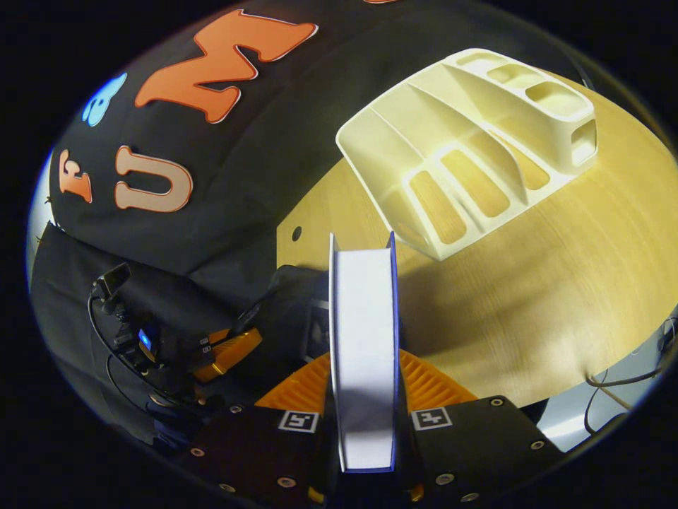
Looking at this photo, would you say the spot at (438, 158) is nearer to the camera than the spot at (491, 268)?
no
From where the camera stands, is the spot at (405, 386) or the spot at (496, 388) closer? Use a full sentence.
Of the spot at (496, 388) and the spot at (405, 386), the one nearer the lens is the spot at (405, 386).
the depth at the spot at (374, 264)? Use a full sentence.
The camera is separated from the spot at (374, 264) by 121 mm.
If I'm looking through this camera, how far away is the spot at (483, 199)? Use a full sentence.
Relative to the camera, the spot at (483, 199) sits at a depth of 287 mm.
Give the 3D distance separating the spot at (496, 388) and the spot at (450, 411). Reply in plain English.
Straight-line distance, the spot at (496, 388) to the spot at (450, 411): 261 mm.
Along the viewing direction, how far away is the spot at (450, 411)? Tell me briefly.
The spot at (450, 411) sits 56 mm from the camera.
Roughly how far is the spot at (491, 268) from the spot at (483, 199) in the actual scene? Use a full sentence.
In the real scene, the spot at (491, 268) and the spot at (483, 199) are separated by 123 mm, point to point.
